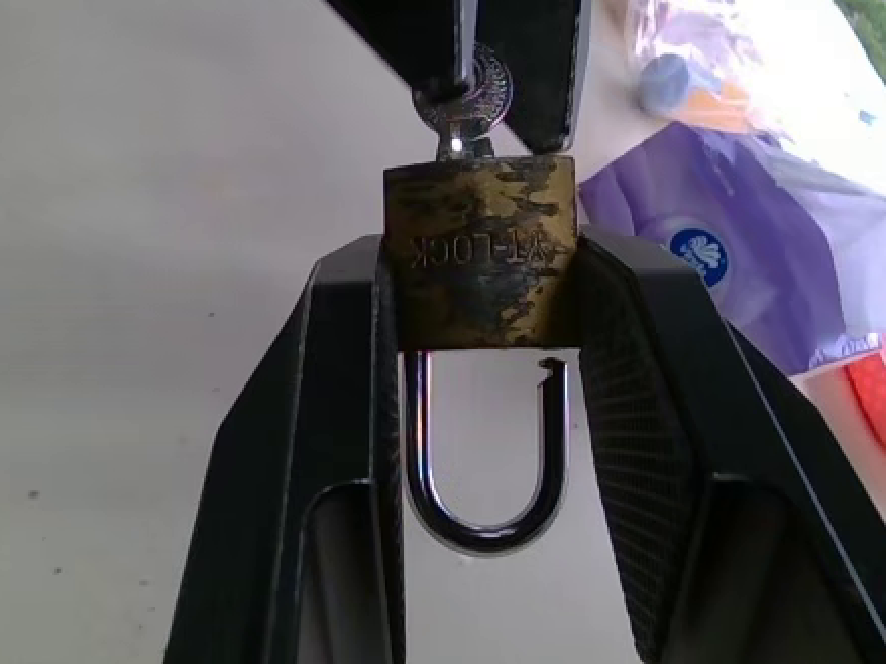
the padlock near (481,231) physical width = 0.022 meters
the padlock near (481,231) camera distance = 0.094 meters
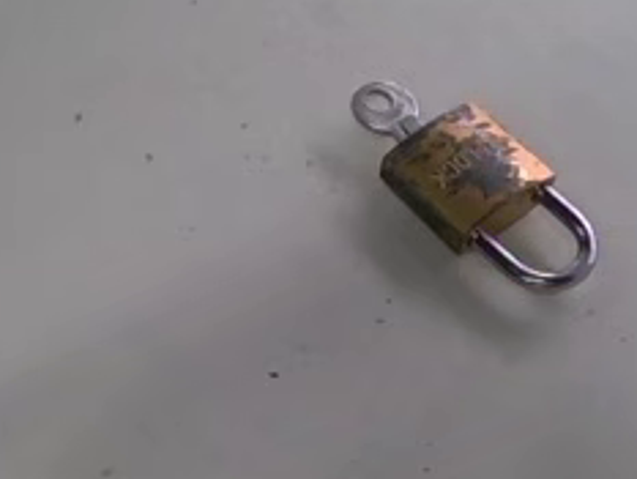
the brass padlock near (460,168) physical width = 0.022 meters
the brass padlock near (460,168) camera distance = 0.189 meters
